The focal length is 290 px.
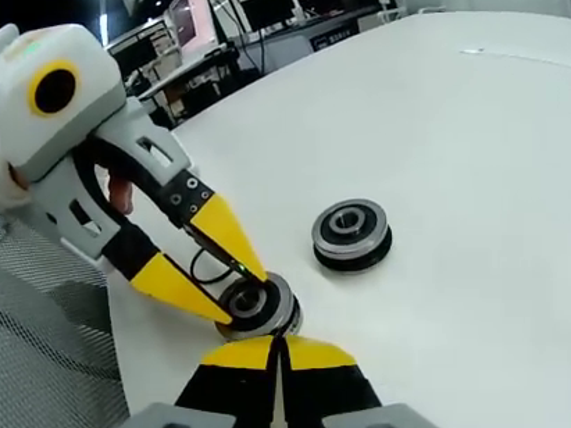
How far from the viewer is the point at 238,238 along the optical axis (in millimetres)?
141

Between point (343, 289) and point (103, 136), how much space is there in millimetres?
149

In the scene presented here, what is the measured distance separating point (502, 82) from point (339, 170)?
0.235m

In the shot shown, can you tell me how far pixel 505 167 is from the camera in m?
0.158

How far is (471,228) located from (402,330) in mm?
70

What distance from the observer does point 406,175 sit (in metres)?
0.195

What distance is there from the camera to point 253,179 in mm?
273

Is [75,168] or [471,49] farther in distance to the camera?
[471,49]

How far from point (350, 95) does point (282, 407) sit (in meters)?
0.358

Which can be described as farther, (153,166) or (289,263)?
(289,263)

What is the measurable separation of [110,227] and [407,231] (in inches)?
6.20

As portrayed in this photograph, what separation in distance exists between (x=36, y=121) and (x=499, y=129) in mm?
302

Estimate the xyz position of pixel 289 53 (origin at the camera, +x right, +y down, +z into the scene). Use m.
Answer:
(0.045, -1.270, 2.089)

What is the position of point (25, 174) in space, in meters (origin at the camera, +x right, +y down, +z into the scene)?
(-0.124, -0.017, 0.099)

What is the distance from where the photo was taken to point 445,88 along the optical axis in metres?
0.280

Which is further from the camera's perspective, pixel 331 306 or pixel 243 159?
pixel 243 159

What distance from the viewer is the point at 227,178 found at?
0.297m

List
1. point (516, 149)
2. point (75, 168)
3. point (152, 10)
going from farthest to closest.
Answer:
1. point (152, 10)
2. point (516, 149)
3. point (75, 168)

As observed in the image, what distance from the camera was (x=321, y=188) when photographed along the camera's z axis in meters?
0.223

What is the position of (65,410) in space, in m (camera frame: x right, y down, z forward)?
(-0.142, 0.134, 0.120)

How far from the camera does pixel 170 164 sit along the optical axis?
14.2 centimetres

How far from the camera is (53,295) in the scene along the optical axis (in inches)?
7.89

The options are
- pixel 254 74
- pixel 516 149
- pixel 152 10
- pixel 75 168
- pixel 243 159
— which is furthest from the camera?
pixel 152 10
